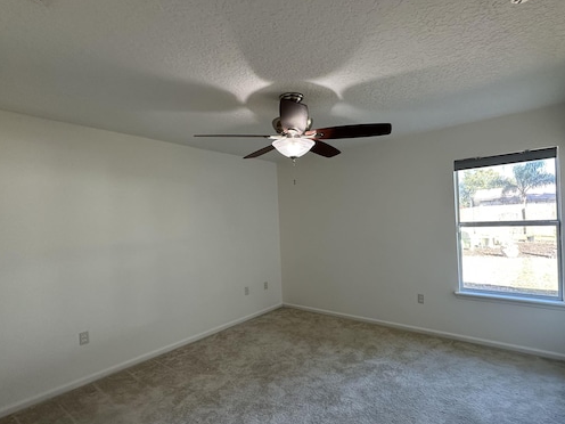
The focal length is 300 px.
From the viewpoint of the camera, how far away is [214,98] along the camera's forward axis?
242 centimetres

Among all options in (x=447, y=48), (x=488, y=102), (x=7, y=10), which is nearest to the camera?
(x=7, y=10)

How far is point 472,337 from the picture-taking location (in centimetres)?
319

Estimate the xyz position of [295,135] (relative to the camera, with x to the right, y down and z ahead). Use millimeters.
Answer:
(101, -546, 2177)

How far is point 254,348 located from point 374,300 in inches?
66.7

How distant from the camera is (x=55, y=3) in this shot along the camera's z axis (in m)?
1.40

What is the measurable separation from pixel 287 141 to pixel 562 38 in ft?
5.63

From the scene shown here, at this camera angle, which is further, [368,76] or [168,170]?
[168,170]

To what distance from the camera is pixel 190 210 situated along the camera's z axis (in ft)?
12.8

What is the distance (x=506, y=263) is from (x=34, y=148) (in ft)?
15.4

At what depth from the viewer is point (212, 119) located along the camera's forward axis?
2.90 meters

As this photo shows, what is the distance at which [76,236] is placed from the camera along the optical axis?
2.97 meters

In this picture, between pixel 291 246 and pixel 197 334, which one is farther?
pixel 291 246

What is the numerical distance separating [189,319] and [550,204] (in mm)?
4139

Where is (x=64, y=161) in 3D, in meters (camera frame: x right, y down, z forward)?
(-2.01, -0.46, 2.94)

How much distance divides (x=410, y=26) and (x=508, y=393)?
8.96ft

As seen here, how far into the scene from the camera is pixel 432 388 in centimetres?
238

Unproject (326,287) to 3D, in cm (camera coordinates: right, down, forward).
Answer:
(67, 115, 447)

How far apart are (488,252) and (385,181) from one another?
4.65ft

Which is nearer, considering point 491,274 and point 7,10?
point 7,10

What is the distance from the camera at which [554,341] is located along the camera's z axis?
8.90 ft

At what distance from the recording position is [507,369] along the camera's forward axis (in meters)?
2.58

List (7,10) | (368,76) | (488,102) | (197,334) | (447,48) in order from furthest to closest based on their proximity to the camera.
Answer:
1. (197,334)
2. (488,102)
3. (368,76)
4. (447,48)
5. (7,10)
